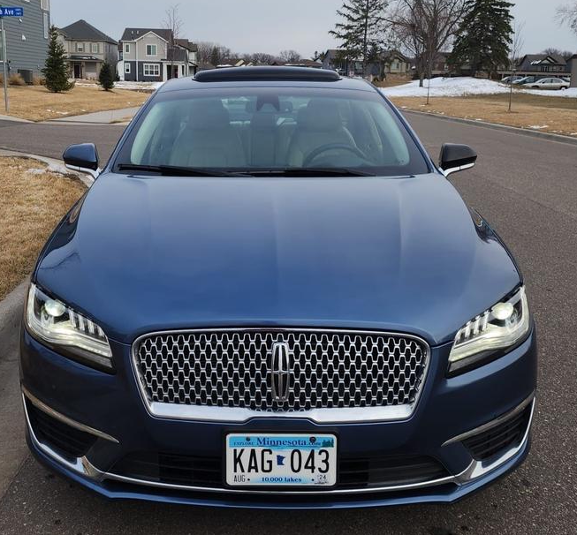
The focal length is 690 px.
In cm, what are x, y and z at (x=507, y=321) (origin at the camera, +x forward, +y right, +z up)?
(236, 74, -18)

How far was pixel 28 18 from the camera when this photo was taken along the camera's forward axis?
37.8m

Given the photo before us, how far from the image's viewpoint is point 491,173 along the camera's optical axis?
38.4 feet

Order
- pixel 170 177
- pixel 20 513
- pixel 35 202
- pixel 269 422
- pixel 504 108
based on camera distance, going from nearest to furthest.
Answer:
pixel 269 422
pixel 20 513
pixel 170 177
pixel 35 202
pixel 504 108

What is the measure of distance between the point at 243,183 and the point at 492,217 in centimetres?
534

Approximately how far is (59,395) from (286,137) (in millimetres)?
2030

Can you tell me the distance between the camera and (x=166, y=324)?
2.12 metres

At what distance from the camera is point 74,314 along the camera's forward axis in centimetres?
227

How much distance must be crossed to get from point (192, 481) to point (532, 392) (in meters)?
1.20

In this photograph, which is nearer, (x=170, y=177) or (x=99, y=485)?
(x=99, y=485)

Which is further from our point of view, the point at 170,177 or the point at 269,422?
the point at 170,177

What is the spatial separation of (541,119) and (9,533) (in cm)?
2652

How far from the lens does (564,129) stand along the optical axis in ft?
69.3

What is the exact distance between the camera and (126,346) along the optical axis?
2.14 metres

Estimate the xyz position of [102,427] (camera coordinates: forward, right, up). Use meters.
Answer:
(2.16, -0.58, -0.50)

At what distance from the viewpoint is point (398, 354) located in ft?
7.03

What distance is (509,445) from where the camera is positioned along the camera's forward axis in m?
2.38

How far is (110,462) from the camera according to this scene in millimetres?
2177

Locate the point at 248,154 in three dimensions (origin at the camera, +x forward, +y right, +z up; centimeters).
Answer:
(363, -21, 60)

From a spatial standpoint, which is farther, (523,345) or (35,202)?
(35,202)

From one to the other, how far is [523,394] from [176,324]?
1.19m

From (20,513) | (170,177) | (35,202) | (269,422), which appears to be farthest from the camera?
(35,202)

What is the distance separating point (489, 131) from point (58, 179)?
16299 mm
